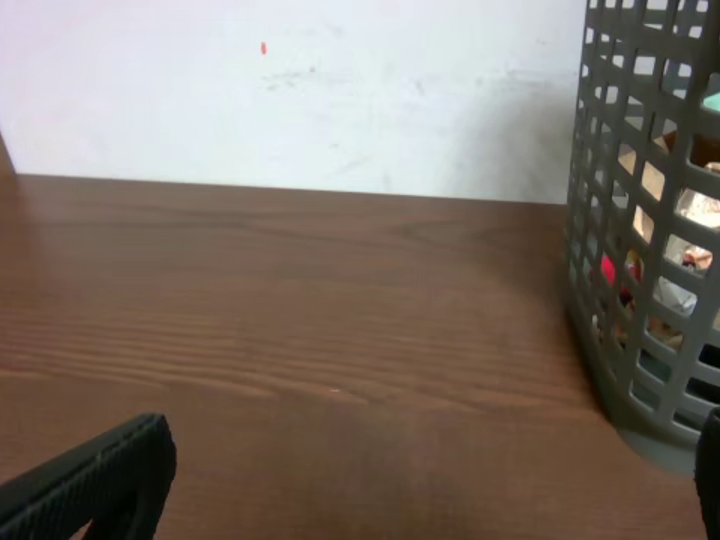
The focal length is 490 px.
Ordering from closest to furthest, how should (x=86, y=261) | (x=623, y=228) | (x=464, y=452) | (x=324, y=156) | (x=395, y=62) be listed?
(x=623, y=228) < (x=464, y=452) < (x=86, y=261) < (x=395, y=62) < (x=324, y=156)

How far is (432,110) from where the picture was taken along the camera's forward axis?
56.5 cm

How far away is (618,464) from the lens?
275 mm

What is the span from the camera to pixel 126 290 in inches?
17.54

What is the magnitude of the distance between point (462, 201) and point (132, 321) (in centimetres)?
39.0

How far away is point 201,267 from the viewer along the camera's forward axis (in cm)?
47.7

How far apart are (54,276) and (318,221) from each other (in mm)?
257

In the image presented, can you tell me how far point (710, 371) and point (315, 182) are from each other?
50.0cm

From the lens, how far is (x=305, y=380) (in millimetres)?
344

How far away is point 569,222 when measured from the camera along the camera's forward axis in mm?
392

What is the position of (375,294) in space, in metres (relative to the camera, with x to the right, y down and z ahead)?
(0.015, 0.022, 0.432)

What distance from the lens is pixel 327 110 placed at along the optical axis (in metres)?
0.583

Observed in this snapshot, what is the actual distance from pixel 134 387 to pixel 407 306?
0.697 ft

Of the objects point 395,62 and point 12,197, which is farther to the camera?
point 12,197

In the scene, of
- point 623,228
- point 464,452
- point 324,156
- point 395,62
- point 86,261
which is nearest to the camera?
point 623,228

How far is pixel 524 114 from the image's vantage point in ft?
1.811

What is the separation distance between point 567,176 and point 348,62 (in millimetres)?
296

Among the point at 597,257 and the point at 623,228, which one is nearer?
the point at 623,228

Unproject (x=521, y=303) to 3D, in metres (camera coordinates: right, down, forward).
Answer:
(0.142, 0.030, 0.416)

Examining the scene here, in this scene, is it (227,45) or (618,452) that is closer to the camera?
(618,452)

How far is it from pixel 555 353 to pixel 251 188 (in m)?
0.439

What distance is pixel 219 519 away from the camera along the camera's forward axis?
25.9cm

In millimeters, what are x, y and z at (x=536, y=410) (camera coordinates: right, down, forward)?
(117, 93, 314)
